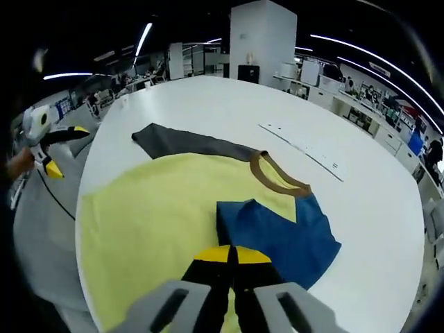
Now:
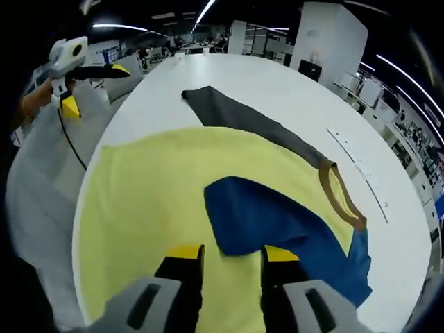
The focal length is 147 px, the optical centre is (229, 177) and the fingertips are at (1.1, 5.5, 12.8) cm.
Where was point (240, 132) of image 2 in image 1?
[178, 155]
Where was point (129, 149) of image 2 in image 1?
[102, 193]
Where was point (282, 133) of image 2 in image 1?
[213, 144]
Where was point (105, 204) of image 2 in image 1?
[96, 238]
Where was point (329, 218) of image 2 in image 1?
[265, 197]
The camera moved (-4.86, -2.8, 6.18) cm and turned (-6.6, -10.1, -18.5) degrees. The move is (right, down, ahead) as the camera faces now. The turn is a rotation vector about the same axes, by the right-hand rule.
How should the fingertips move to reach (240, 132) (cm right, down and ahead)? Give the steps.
Match in image 1: (178, 155)
Lens distortion: too large to triangulate
Depth ≈ 23.8 cm
Right of the camera ≈ 1.8 cm
Down from the camera ≈ -7.7 cm
From the fingertips = (right, down, depth) - fingertips = (1.8, -7.7, 23.8) - (1.1, 5.5, 12.8) = (0.7, -13.2, 11.0) cm
Would the fingertips close on that exact spot? no
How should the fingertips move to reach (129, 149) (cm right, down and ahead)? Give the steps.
Match in image 1: (102, 193)
Lens distortion: too large to triangulate
Depth ≈ 21.1 cm
Right of the camera ≈ -17.6 cm
Down from the camera ≈ -5.0 cm
From the fingertips = (right, down, depth) - fingertips = (-17.6, -5.0, 21.1) - (1.1, 5.5, 12.8) = (-18.7, -10.5, 8.3) cm
Would the fingertips close on that exact spot? no
